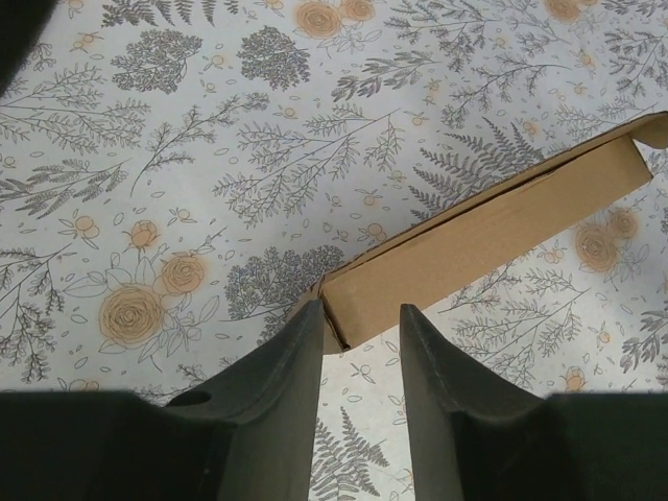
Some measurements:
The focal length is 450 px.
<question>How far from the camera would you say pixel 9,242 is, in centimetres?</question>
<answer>Relative to the camera, pixel 9,242 sits at a depth of 30.7cm.</answer>
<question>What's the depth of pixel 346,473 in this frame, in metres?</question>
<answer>Looking through the camera, pixel 346,473 is about 0.291m away.</answer>
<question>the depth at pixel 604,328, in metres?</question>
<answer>The distance from the camera to pixel 604,328 is 0.347m.</answer>
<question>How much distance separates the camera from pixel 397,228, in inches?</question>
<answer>Pixel 397,228 is at a depth of 13.7in.</answer>
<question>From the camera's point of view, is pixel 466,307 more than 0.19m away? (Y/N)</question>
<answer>Y.</answer>
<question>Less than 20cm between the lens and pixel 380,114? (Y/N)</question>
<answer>N.</answer>
